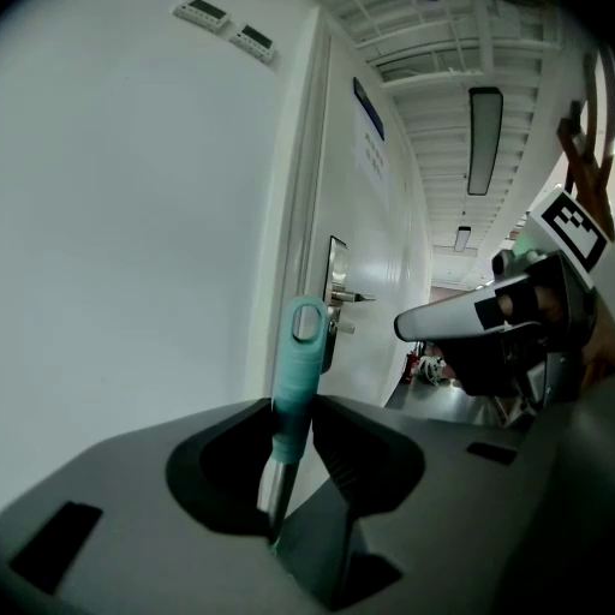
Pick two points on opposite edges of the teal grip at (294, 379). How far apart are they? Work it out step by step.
Physical size: about 2.3 cm
Edge pixels: (276, 378), (318, 382)
Size in pixels = sqrt((318 - 276)^2 + (382 - 378)^2) = 42 px
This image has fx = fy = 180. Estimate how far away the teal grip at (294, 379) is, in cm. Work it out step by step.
Depth = focal length * physical size / size in pixels = 180 * 2.3 / 42 = 9.9 cm
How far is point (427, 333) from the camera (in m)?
0.12
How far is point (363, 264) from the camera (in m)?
0.53
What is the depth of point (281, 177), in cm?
23.5
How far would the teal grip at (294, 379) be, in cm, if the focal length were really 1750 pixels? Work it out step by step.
Depth = focal length * physical size / size in pixels = 1750 * 2.3 / 42 = 95.8 cm
